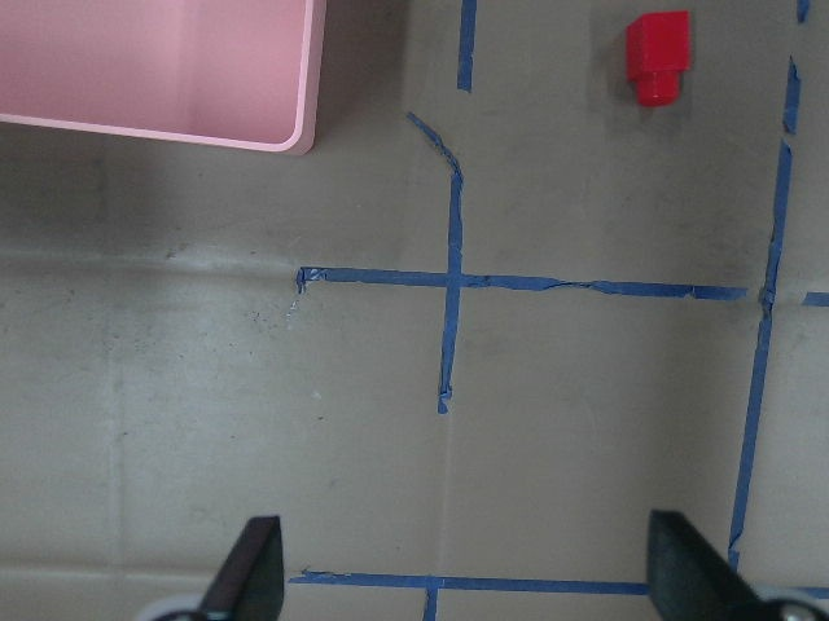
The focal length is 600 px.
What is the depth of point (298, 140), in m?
0.332
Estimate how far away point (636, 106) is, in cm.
43.1
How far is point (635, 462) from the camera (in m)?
0.468
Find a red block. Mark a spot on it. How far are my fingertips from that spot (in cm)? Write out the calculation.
Where the fingertips would meet: at (461, 527), depth ~ 16.0 cm
Red block: at (658, 52), depth ~ 39.5 cm
Forward = object depth - fingertip depth = 39.5 - 16.0 = 23.5 cm
Right of the fingertips ~ 14.7 cm
Down from the fingertips ~ -22.8 cm
Distance = sqrt(forward**2 + right**2 + down**2) = sqrt(23.5**2 + 14.7**2 + (-22.8)**2) = 35.9 cm
